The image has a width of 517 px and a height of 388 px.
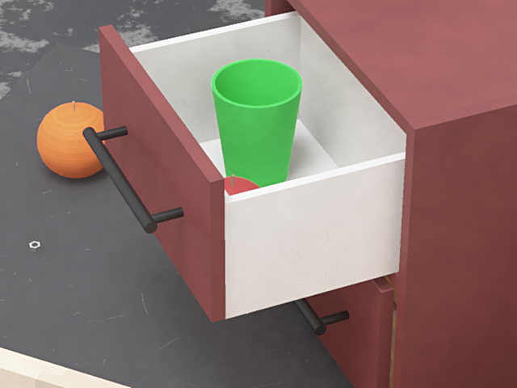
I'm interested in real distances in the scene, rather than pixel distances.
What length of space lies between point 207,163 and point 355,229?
0.476 feet

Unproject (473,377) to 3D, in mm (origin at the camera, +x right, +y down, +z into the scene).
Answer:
(184, 156, 1684)

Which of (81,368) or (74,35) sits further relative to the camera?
(74,35)

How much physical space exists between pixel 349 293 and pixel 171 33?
6.641 ft

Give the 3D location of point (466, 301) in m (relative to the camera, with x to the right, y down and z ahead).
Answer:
(0.172, 0.088, 1.629)

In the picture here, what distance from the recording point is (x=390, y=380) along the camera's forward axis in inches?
65.97

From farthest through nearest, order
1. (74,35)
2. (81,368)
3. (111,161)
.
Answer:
(74,35) > (81,368) > (111,161)

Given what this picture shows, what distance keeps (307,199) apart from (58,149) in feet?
1.626

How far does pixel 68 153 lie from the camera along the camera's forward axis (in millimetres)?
1956

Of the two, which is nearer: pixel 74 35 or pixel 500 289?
pixel 500 289

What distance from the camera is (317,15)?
1640mm

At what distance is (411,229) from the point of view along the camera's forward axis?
155.8 cm

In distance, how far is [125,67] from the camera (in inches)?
63.27

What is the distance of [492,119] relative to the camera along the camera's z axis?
1.529m

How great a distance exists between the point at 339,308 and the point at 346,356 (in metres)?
0.045

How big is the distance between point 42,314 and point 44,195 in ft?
0.622

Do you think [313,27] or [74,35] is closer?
[313,27]

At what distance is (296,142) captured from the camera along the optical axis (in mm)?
1754

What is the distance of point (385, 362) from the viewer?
1.658 meters

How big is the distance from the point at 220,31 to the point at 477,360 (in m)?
0.357

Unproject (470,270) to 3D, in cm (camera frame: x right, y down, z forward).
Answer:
(17.3, 6.2, 161.1)

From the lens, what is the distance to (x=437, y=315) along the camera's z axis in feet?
5.329

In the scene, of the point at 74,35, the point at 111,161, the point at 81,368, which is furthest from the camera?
the point at 74,35
